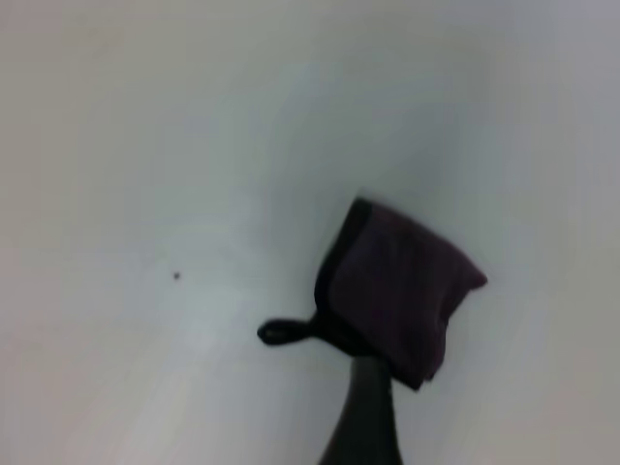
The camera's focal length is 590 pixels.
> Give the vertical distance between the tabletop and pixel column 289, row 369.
about 0.0 cm
